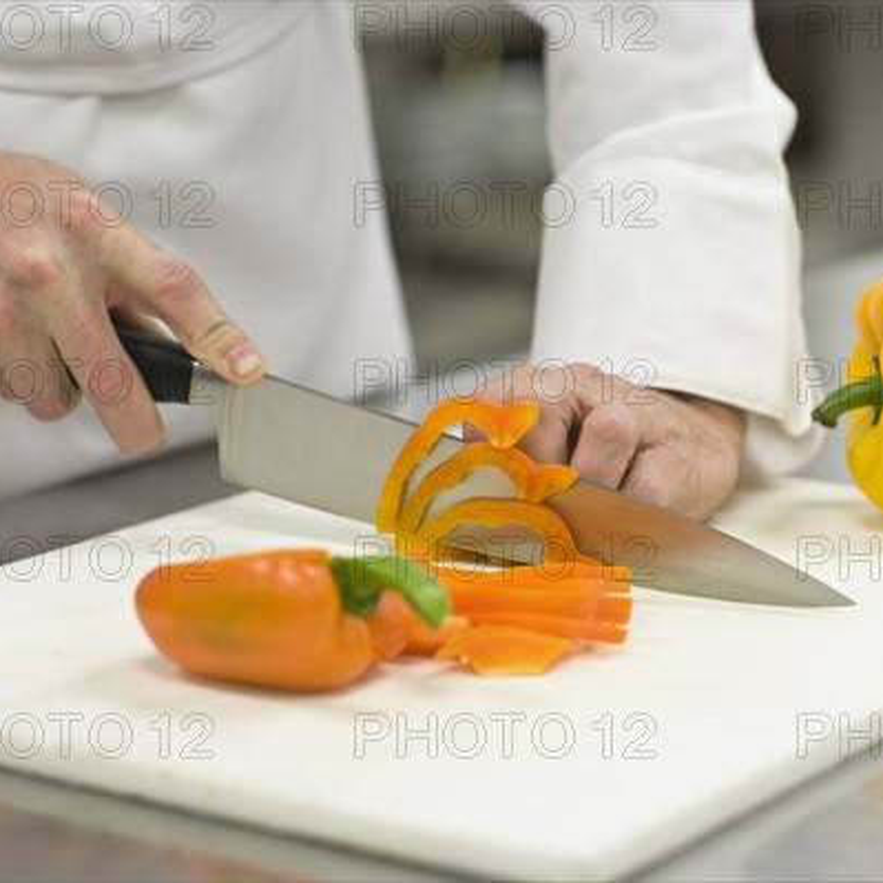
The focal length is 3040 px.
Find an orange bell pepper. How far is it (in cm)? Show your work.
Pixel: (284, 616)
Edges: (140, 620), (448, 609)
Size in pixels = sqrt((448 - 140)**2 + (620 - 609)**2) = 308 px
True size ~ 9.5 cm
Distance = focal length * true size / size in pixels = 3040 * 9.5 / 308 = 93.8 cm
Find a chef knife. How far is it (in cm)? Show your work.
Pixel: (370, 441)
Edges: (125, 348), (848, 600)
Size in pixels = sqrt((848 - 125)**2 + (600 - 348)**2) = 766 px
True size ~ 27.7 cm
Distance = focal length * true size / size in pixels = 3040 * 27.7 / 766 = 109.9 cm
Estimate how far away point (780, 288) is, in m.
1.226
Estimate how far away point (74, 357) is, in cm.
110.8
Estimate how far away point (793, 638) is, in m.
1.000
